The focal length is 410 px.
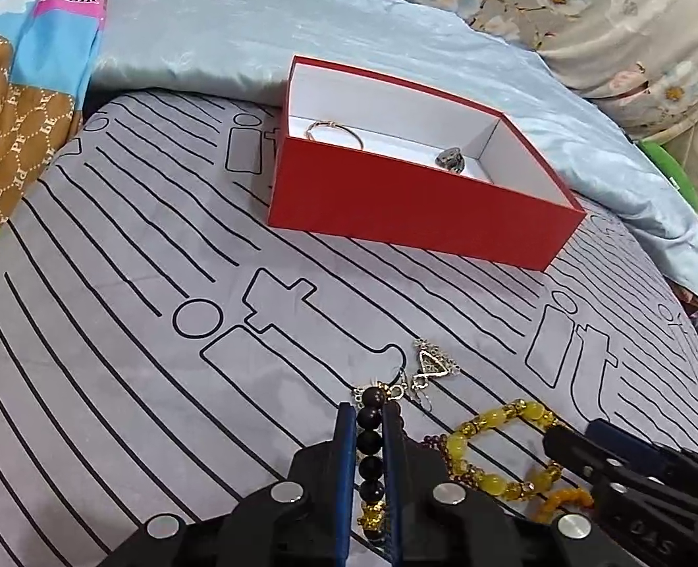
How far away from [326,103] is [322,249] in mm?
197

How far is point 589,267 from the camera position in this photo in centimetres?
34.9

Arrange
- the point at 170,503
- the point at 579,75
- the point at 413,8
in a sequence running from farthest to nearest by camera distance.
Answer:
the point at 579,75
the point at 413,8
the point at 170,503

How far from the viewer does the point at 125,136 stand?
28.6cm

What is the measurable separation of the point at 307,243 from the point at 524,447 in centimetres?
17.9

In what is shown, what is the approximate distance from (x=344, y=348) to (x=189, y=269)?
97 millimetres

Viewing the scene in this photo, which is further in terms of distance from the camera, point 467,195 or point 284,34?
point 284,34

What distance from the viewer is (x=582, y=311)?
293 millimetres

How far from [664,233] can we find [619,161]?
8.28 inches

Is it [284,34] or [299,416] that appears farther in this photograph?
[284,34]

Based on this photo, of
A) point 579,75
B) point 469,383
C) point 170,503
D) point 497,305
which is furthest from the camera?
point 579,75

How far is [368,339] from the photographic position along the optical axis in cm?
21.8

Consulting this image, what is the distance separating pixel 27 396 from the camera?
135 millimetres

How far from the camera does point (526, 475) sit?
18.4cm

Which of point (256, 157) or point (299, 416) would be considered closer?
point (299, 416)

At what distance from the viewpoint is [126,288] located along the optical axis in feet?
0.63

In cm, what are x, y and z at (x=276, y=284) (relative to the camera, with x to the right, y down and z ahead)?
(-4.1, 0.1, 22.6)

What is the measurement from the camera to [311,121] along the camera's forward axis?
37.9cm

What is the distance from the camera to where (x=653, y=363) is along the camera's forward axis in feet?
0.92

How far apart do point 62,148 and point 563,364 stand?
0.42 meters

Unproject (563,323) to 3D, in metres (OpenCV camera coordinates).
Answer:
(0.163, 0.028, 0.275)

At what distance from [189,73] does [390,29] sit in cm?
54.7

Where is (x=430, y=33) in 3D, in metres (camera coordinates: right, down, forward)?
(0.186, -0.601, 0.824)
